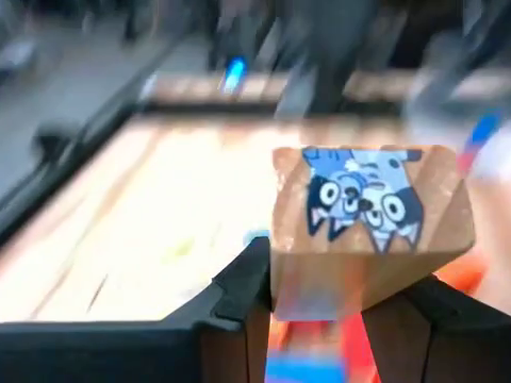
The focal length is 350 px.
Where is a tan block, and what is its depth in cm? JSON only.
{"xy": [373, 217], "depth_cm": 4.7}
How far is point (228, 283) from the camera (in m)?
0.07
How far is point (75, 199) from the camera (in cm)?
46.1
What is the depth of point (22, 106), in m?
2.99
